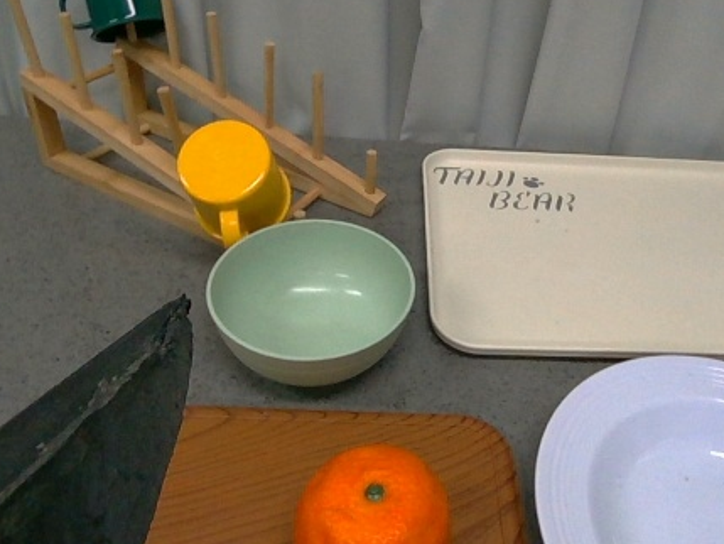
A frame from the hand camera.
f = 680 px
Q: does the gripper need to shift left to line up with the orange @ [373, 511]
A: Yes
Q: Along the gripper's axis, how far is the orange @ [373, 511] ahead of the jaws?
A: ~11.0 centimetres
